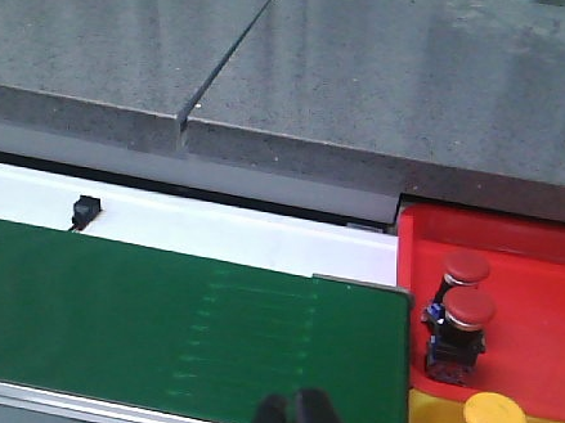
Input: Farther one, the yellow button seen at [496, 422] or the red button seen at [465, 265]?
Output: red button
Input: Before the grasp: does the red button seen at [465, 265] fit within a 5.6 cm grip aperture? Answer yes or no.
Output: yes
